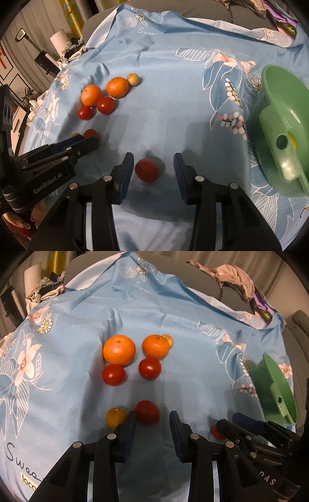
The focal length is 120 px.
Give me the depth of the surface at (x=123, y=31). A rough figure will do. From where the picture was taken, the surface at (x=123, y=31) is about 36 cm away.
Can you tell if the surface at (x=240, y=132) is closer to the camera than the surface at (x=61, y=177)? no
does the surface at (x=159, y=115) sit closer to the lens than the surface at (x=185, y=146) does no
